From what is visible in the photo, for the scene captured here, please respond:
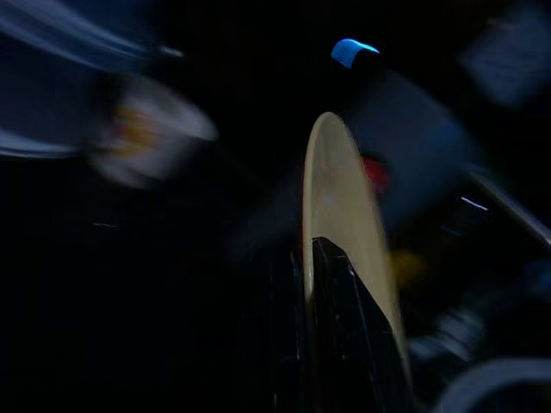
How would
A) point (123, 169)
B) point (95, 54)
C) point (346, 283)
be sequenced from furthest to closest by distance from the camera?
1. point (123, 169)
2. point (95, 54)
3. point (346, 283)

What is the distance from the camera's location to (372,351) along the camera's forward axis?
66 millimetres

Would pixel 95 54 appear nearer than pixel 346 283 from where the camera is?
No

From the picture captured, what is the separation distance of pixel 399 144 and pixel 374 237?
3.83 inches

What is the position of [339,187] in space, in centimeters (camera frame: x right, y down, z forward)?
(3.8, -1.0, 21.8)

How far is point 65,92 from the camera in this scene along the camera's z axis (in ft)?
1.079

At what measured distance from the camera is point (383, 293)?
238mm

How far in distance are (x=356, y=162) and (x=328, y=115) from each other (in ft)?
0.188

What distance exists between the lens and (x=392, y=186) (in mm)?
301

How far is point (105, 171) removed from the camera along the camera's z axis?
1.063 ft

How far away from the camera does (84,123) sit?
12.55 inches

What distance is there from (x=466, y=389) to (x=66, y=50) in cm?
46.3

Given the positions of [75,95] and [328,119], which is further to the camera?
[75,95]

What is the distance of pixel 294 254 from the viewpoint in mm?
92

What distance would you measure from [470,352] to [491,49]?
0.385 meters

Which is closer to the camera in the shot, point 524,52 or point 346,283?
point 346,283

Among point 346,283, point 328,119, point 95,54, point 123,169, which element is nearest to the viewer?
point 346,283

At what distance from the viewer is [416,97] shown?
28.8 cm

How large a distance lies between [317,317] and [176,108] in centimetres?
32.1

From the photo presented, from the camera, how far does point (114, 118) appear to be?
314 millimetres

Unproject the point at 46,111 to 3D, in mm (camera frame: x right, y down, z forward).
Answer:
(-195, -78, 294)

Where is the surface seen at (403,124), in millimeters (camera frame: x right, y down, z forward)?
(104, -66, 292)

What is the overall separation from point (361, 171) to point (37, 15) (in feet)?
0.728
